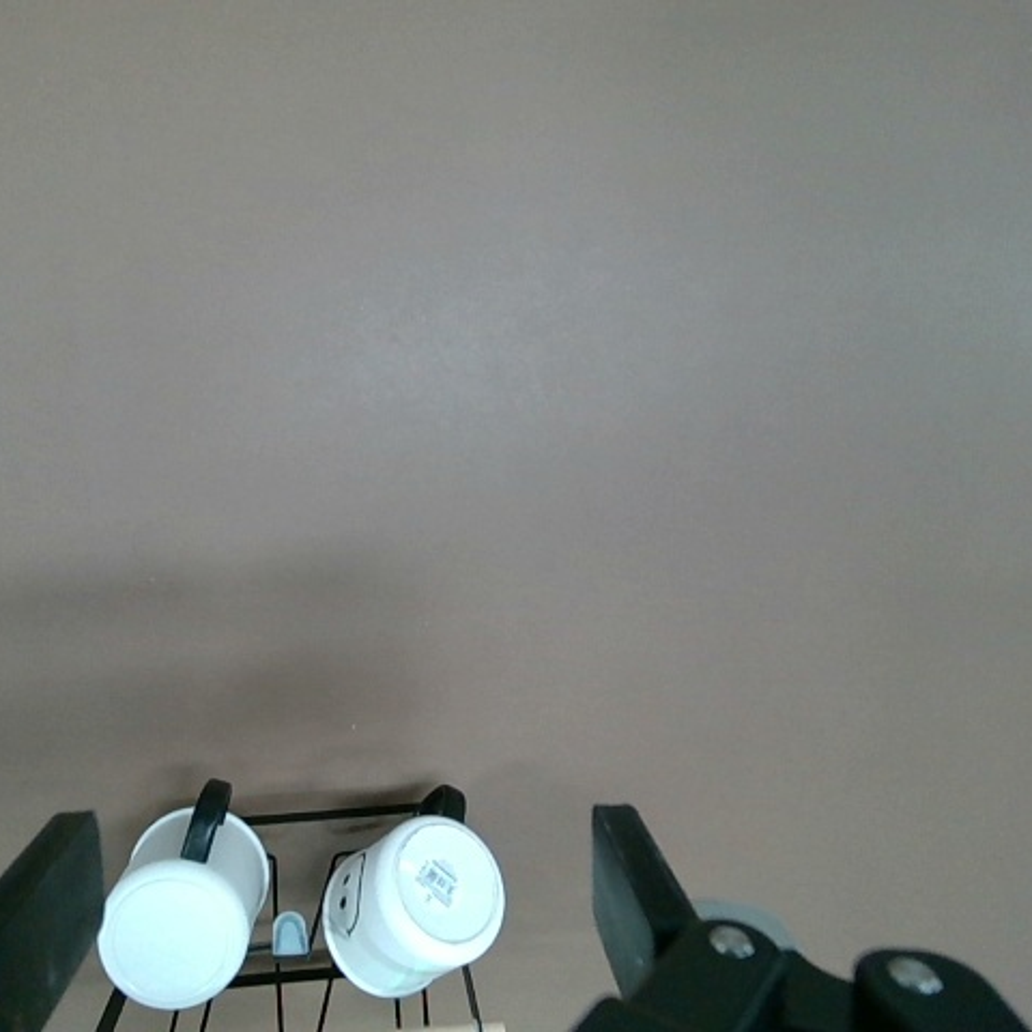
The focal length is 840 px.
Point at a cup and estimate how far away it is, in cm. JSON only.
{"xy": [185, 904], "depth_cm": 46.5}
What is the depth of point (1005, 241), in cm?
61.5
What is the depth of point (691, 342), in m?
0.609
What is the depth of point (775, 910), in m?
0.662
